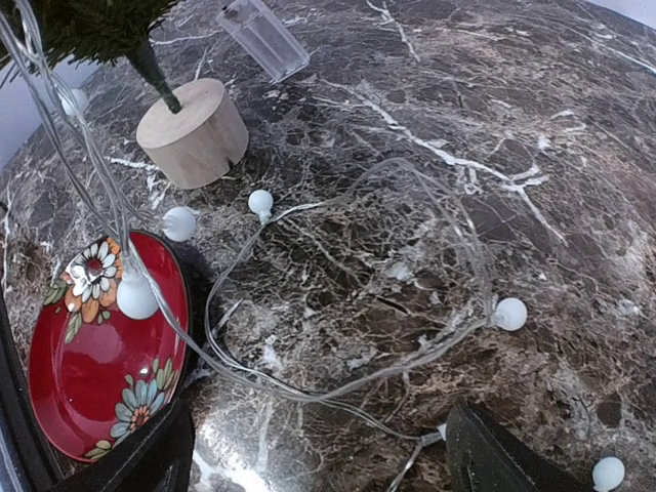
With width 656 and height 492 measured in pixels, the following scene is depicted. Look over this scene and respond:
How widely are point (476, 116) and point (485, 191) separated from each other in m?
0.068

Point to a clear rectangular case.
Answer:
(264, 39)

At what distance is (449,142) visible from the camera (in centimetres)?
21.4

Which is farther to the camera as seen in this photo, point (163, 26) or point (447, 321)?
point (163, 26)

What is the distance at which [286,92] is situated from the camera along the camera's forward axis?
28.5cm

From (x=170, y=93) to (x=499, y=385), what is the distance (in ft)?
0.876

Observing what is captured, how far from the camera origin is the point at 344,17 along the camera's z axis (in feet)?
1.121

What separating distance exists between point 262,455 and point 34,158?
0.540m

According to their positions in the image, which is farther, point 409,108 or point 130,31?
point 409,108

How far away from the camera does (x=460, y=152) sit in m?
0.208

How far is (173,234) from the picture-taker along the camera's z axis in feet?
0.751

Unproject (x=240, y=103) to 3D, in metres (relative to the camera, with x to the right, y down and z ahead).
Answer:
(-0.071, -0.131, 0.296)

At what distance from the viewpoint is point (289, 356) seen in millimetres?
172

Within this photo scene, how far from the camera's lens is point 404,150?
220 millimetres

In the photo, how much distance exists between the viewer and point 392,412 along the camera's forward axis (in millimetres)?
146

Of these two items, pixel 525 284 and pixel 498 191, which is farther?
pixel 498 191

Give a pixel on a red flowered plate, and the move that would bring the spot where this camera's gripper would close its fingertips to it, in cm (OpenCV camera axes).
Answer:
[72, 380], offset (-16.9, 4.0, 9.4)

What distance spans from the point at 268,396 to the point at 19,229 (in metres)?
0.380

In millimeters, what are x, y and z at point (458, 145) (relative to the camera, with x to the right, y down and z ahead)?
(92, -67, 211)
